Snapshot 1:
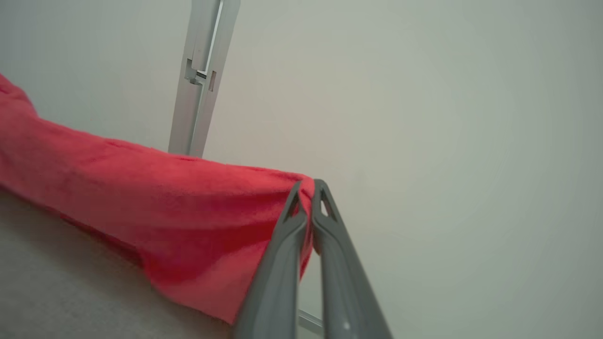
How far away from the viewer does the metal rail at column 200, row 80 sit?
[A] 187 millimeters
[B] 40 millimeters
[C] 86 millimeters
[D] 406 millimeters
[D] 406 millimeters
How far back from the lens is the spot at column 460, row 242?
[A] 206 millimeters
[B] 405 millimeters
[B] 405 millimeters
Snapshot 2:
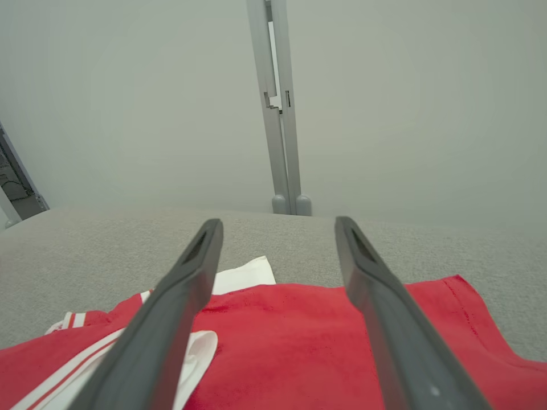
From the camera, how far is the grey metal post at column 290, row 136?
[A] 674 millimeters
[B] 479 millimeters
[A] 674 millimeters
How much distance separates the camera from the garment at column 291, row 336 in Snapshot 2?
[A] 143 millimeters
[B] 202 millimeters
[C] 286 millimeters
[B] 202 millimeters
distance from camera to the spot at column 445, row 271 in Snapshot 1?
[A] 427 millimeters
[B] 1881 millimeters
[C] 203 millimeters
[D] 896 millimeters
[A] 427 millimeters
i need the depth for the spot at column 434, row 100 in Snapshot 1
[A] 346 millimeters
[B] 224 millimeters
[A] 346 millimeters
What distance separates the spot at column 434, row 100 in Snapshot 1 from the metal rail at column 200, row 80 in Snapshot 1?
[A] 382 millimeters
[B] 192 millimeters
[A] 382 millimeters
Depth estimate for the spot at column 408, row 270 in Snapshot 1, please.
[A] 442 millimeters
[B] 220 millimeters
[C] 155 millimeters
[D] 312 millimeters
[A] 442 millimeters
